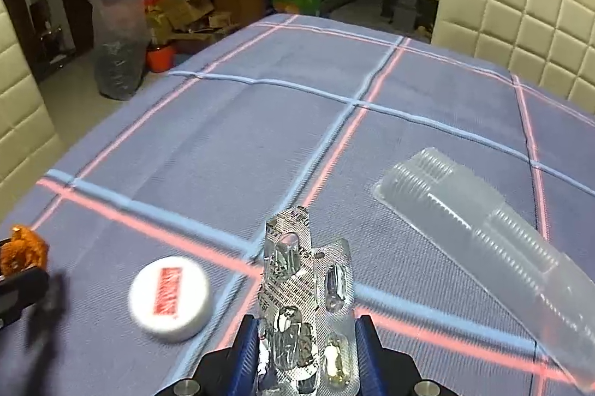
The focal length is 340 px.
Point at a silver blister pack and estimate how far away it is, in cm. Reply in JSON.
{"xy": [306, 292], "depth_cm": 11.9}
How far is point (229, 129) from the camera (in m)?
0.226
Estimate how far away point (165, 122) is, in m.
0.235
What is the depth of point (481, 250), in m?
0.152
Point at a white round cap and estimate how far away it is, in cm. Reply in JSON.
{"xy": [170, 294], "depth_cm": 13.8}
